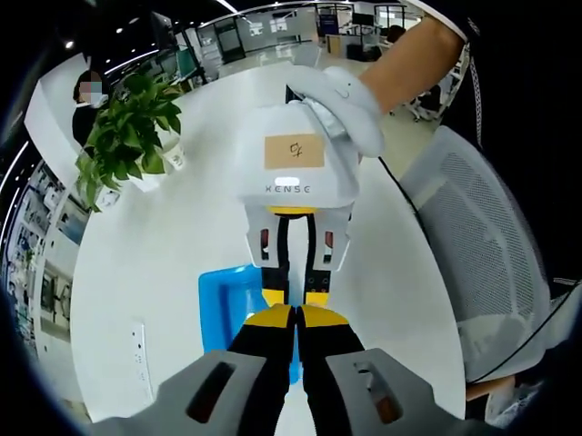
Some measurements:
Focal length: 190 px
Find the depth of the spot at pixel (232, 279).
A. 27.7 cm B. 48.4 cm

A. 27.7 cm

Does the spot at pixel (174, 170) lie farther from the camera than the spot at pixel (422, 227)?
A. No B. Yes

B. Yes

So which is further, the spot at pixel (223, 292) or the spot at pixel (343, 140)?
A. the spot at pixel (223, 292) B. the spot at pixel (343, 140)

A. the spot at pixel (223, 292)

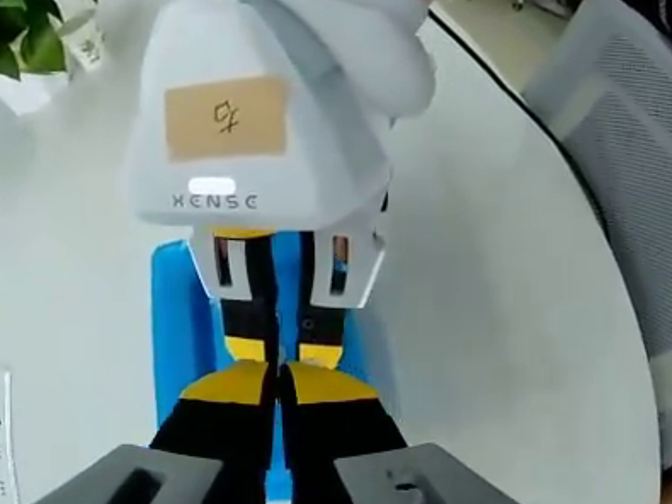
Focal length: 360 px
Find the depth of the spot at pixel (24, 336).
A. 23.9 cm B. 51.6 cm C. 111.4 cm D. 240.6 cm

A. 23.9 cm

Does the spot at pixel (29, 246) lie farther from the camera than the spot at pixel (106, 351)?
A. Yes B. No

A. Yes

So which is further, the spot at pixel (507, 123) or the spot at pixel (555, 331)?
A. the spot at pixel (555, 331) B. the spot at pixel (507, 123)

B. the spot at pixel (507, 123)

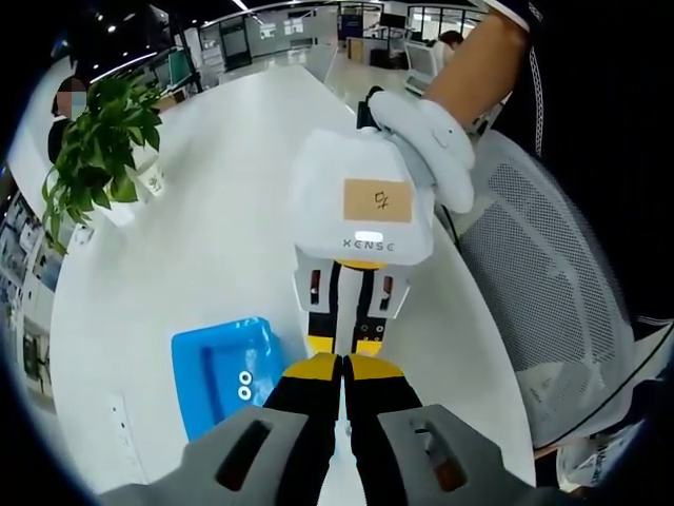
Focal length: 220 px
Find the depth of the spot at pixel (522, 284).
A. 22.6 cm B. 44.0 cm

A. 22.6 cm

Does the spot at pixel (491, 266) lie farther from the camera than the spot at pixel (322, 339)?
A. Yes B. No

A. Yes

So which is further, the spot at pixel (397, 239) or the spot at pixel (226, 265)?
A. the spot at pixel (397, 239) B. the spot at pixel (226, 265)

B. the spot at pixel (226, 265)

